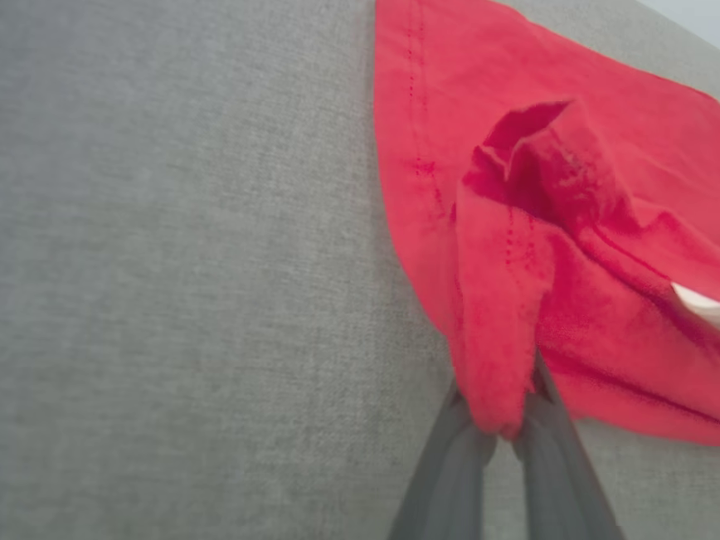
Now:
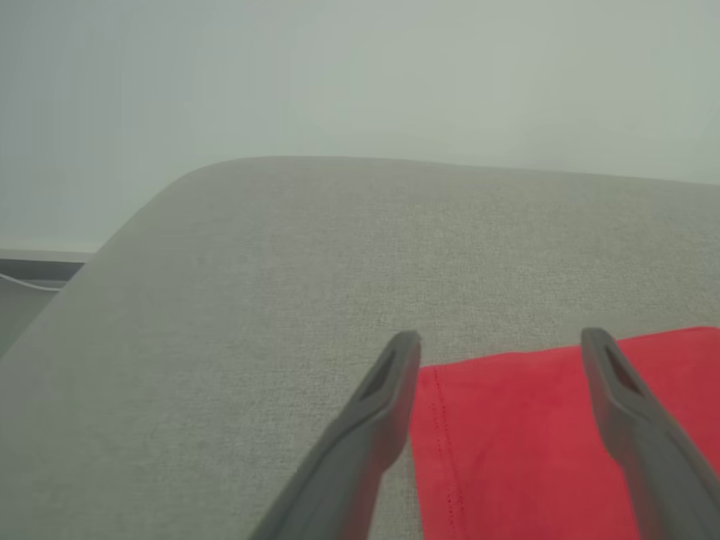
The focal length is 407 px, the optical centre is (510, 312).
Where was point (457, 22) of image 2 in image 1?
out of view
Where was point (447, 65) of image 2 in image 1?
out of view
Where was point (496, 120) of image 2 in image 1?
out of view
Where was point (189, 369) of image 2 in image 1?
out of view
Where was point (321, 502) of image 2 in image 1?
on the gripper
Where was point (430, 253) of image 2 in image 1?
out of view
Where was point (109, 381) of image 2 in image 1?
out of view
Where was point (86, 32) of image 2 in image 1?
out of view
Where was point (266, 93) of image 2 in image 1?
out of view
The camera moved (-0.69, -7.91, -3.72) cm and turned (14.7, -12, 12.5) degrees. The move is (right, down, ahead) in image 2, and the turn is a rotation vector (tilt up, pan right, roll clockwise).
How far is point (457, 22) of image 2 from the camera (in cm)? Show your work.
Match in image 1: out of view, so can't triangulate
Depth by eye ≈ 47.7 cm
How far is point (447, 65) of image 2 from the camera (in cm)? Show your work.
Match in image 1: out of view, so can't triangulate
Depth by eye ≈ 51.0 cm
